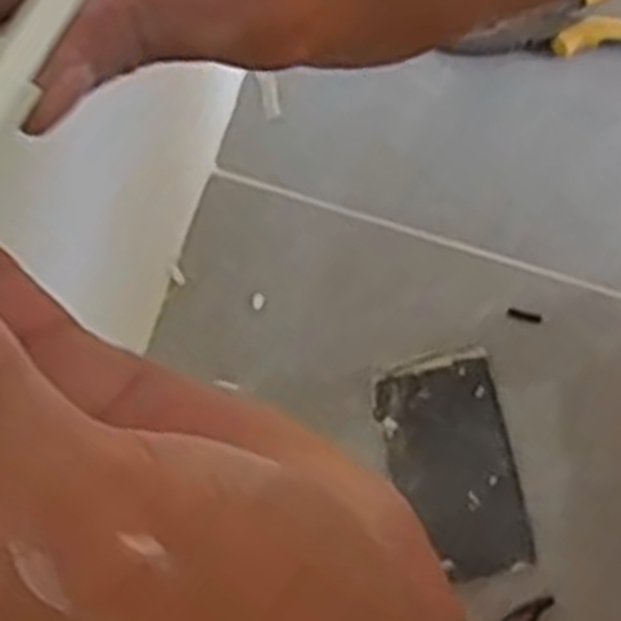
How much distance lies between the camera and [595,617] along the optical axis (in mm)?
632

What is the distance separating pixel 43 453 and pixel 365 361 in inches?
20.43

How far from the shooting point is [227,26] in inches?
8.57

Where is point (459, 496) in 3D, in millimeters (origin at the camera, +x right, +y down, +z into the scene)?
(81, 100, 643)

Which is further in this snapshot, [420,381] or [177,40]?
[420,381]

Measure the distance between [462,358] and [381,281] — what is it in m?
0.066

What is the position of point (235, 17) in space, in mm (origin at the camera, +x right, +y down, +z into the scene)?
(-14, -55, 217)

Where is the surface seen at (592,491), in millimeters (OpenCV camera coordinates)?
(155, 99, 648)

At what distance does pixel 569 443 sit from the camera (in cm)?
65.3

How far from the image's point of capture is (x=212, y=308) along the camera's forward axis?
672mm

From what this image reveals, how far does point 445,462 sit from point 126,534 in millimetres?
497

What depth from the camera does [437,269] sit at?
26.69 inches

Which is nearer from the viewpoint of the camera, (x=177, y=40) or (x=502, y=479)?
(x=177, y=40)

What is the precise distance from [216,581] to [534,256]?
0.531 m

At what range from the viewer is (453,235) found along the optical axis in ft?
2.227

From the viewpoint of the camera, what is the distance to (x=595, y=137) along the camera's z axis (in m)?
0.678

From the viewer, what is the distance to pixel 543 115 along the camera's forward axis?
2.212ft

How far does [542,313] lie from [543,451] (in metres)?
0.079

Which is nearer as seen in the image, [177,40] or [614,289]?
[177,40]

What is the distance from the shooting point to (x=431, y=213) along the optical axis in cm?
67.9

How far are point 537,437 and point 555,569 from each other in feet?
0.231
